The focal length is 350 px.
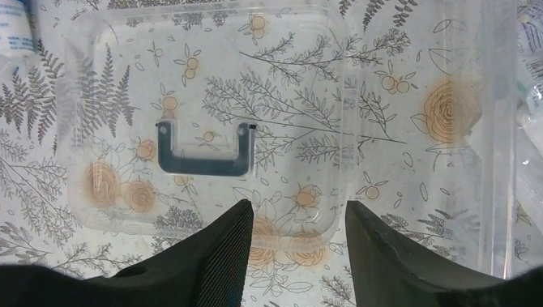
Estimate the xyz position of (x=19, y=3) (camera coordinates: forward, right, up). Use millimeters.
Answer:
(312, -208, 124)

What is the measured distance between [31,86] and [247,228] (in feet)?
0.980

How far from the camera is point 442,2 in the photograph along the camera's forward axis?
0.224m

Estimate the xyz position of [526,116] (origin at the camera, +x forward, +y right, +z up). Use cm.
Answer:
(19.2, 14.9, 2.2)

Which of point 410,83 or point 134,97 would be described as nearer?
point 410,83

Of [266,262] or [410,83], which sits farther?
[266,262]

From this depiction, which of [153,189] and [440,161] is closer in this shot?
[440,161]

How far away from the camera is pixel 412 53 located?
0.231 metres

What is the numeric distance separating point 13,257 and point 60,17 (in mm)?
228

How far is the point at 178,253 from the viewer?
0.300 feet

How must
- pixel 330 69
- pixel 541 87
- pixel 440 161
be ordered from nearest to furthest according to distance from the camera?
pixel 541 87, pixel 440 161, pixel 330 69

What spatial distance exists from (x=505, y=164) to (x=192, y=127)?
0.744 ft

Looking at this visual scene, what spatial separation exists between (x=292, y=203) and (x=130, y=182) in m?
0.142

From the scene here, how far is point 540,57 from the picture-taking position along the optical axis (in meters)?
0.182

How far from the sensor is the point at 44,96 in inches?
13.00

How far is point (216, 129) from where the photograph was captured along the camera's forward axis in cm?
27.8

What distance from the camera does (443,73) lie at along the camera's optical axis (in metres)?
0.226

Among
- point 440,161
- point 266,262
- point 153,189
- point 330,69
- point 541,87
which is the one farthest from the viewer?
point 153,189

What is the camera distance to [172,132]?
0.947 feet

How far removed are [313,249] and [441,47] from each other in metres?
0.167

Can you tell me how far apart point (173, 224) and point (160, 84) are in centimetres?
11.4

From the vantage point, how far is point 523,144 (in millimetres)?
211

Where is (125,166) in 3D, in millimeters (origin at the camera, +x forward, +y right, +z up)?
(306, -123, -11)
